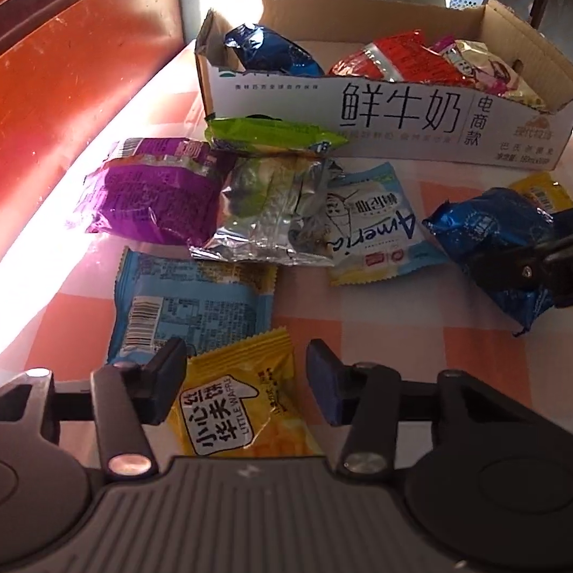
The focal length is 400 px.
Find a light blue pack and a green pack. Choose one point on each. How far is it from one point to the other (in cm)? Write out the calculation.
Light blue pack: pixel (194, 303), depth ≈ 19.1 cm
Green pack: pixel (274, 136), depth ≈ 20.5 cm
Difference in the image plane ≈ 9.4 cm
Depth difference = 20.5 - 19.1 = 1.4 cm
Distance = sqrt(difference in the image plane^2 + depth difference^2) = sqrt(9.4^2 + 1.4^2) = 9.5 cm
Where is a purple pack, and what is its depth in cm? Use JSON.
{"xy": [151, 198], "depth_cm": 21.8}
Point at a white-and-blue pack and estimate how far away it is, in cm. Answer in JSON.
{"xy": [377, 230], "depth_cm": 21.7}
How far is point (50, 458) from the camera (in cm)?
5.7
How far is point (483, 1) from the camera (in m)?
1.10
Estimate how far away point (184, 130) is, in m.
0.30
